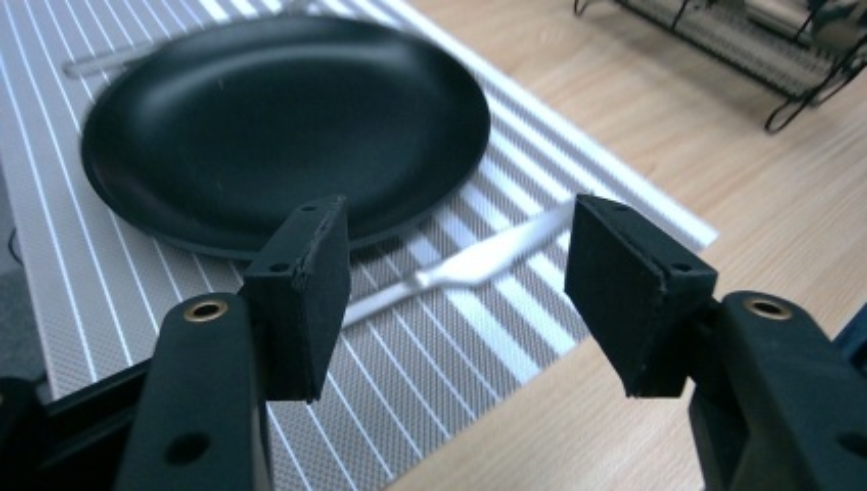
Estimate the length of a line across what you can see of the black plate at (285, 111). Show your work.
True size ~ 20.3 cm
Edge pixels: (82, 158), (486, 113)
Apparent size = sqrt((486 - 82)**2 + (158 - 113)**2) = 406 px
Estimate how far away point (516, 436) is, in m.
0.168
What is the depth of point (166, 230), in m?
0.192
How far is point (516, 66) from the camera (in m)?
0.336
